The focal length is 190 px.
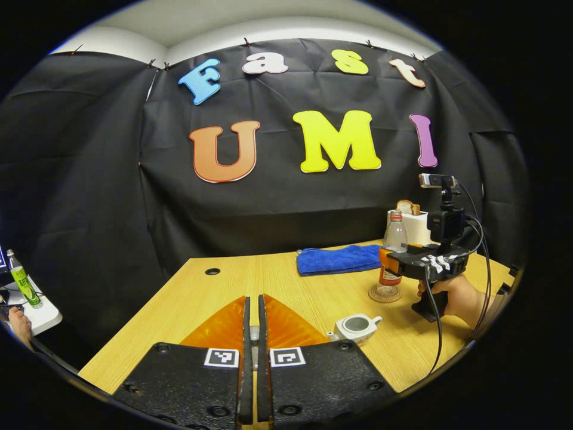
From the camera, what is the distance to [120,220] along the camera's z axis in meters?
0.517

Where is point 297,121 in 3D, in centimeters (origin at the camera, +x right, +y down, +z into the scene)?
(5.8, -41.9, 67.8)

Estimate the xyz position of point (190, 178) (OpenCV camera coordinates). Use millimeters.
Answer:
(-379, -167, 678)

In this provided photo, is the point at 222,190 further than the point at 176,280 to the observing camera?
Yes

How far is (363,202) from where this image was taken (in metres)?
0.712

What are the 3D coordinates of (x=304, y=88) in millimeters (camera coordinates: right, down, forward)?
(107, -618, 660)

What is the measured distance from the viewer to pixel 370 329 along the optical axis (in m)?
0.218

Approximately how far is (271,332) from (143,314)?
1.281 feet

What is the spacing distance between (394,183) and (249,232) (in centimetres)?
63.7

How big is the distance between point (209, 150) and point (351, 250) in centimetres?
68.8

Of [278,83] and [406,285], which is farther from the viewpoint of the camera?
[278,83]

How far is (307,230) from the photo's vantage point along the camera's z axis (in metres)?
0.730

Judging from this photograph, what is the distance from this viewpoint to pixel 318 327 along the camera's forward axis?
302mm

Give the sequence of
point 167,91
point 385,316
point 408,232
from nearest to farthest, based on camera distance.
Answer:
point 385,316 → point 408,232 → point 167,91

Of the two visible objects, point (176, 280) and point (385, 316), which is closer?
point (385, 316)

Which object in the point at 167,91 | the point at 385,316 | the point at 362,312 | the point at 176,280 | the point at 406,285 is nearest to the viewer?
the point at 385,316

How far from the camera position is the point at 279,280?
513mm

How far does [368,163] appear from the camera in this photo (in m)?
0.690

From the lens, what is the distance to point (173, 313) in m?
0.311

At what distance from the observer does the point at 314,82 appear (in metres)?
0.654

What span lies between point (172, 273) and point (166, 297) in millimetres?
408

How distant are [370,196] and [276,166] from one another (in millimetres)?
393

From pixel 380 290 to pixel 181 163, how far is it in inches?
32.91
